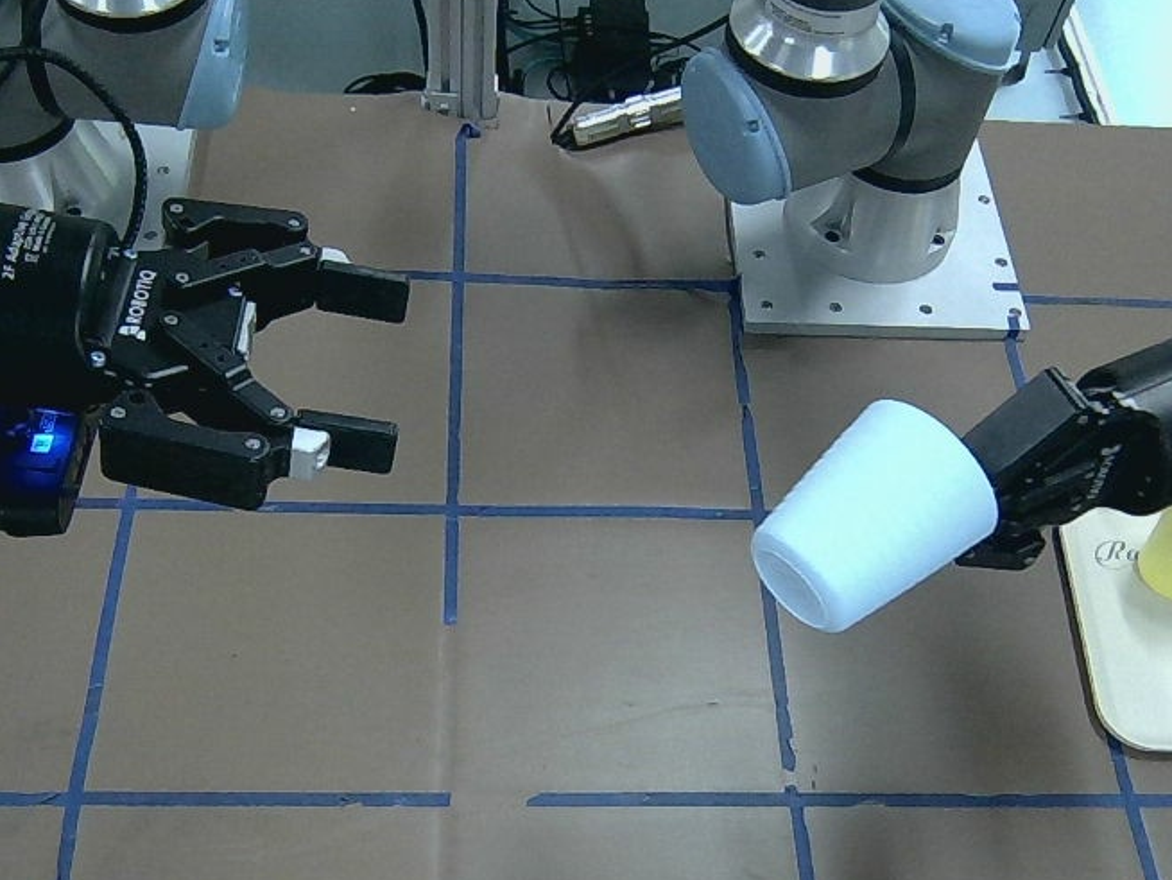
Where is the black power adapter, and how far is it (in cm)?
(608, 43), 226.4 cm
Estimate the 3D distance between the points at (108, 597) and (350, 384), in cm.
26.5
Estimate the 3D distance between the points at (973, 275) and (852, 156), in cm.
21.2
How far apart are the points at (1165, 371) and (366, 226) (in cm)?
74.4
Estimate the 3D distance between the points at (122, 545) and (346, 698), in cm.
21.7
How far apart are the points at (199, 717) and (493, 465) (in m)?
0.30
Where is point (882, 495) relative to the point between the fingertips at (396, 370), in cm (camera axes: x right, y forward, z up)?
20.1, 1.7, -4.9
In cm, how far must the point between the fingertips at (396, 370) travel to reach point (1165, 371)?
34.7
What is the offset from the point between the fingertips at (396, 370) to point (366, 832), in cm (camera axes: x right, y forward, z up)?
-6.1, 33.2, -24.5
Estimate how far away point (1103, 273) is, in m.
1.14
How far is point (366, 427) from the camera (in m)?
0.47
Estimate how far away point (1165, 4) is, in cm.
261.3
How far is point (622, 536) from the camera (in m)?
0.96
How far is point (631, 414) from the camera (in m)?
1.03
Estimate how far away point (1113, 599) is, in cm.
94.8
